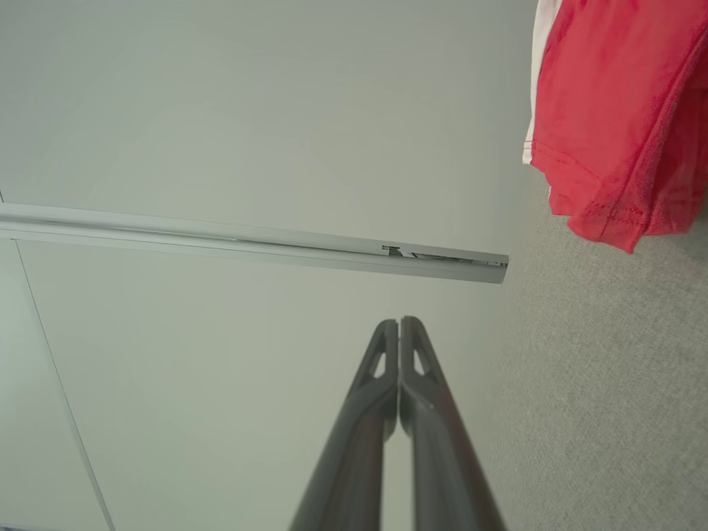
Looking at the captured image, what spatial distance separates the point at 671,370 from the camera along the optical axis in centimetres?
14.3

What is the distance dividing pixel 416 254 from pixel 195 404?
2.127 ft

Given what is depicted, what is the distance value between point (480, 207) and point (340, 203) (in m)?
0.271

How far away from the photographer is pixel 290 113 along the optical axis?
2.201ft

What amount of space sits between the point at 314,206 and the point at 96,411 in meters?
0.770

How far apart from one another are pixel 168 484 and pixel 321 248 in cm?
81.4

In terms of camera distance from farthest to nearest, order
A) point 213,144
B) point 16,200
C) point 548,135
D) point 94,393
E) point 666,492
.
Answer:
point 94,393, point 16,200, point 213,144, point 548,135, point 666,492

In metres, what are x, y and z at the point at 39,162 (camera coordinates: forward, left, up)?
(0.747, 0.590, 0.192)

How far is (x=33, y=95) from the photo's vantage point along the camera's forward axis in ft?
2.318

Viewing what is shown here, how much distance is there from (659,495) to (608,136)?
163 mm

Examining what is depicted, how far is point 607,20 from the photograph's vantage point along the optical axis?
0.526 ft

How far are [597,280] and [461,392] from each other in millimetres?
688

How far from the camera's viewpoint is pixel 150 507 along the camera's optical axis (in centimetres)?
103.6

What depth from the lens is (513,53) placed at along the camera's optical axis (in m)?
0.604

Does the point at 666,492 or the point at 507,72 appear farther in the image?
the point at 507,72

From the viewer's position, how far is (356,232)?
731 mm

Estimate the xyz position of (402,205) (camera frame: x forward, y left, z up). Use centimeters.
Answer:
(70.5, -9.4, 11.5)

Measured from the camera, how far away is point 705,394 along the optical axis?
126 mm

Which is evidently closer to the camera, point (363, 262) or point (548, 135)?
point (548, 135)

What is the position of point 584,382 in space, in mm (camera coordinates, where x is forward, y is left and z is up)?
(202, -140, -71)

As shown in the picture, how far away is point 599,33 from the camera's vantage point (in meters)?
0.166

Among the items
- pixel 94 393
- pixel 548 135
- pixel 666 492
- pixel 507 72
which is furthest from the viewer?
pixel 94 393

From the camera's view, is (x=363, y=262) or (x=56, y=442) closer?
(x=363, y=262)
